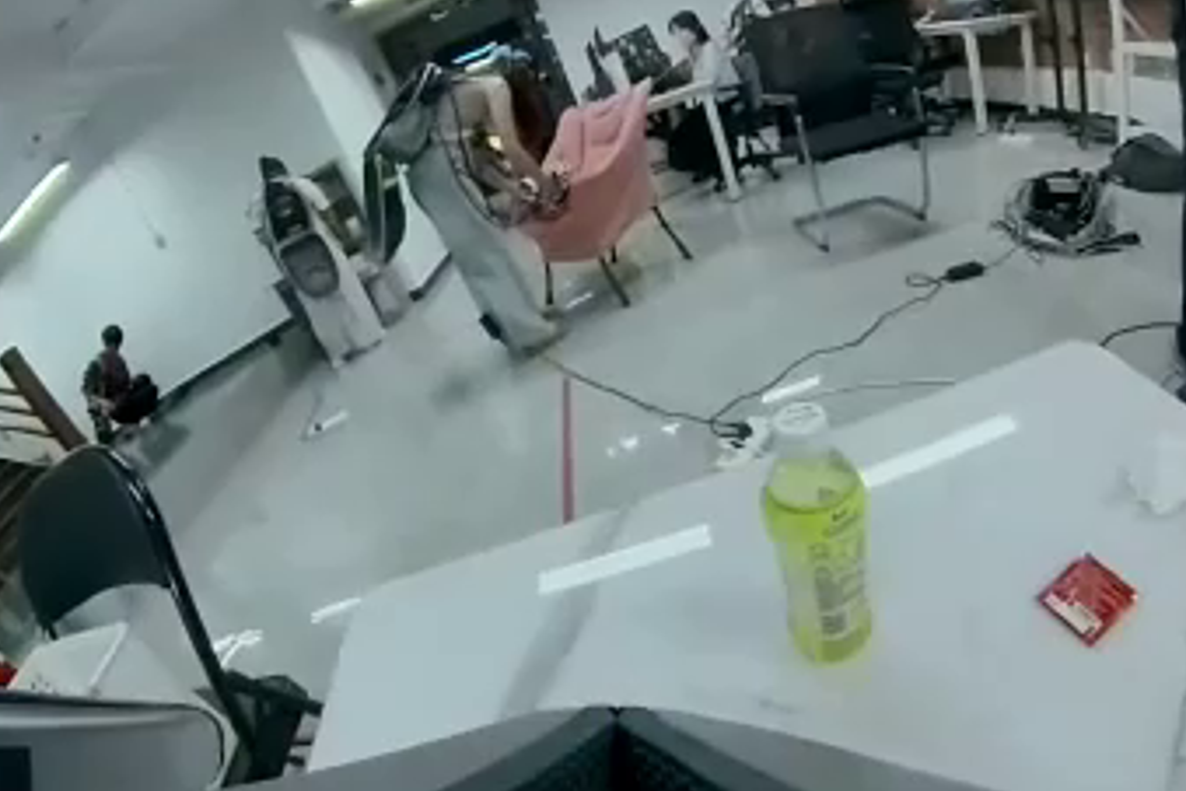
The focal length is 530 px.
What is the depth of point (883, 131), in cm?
172.3
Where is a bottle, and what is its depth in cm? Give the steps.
Position in the image: (820, 540)
Edges: (771, 535), (866, 531)
Apparent span = √((866 - 771)² + (535 - 531)²) = 95 px
Physical span ≈ 5.6 cm
Depth = focal length × physical span / apparent span = 530 × 5.6 / 95 = 31.2 cm
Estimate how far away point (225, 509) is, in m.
2.258
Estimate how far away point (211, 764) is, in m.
0.480
